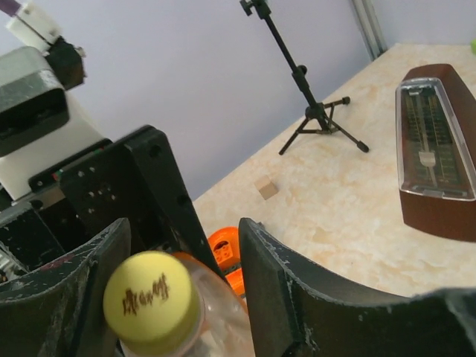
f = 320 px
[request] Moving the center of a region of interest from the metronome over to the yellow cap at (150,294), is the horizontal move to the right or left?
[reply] left
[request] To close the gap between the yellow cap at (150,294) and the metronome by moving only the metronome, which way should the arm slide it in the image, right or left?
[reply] left
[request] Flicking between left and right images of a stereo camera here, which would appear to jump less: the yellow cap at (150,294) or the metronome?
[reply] the metronome
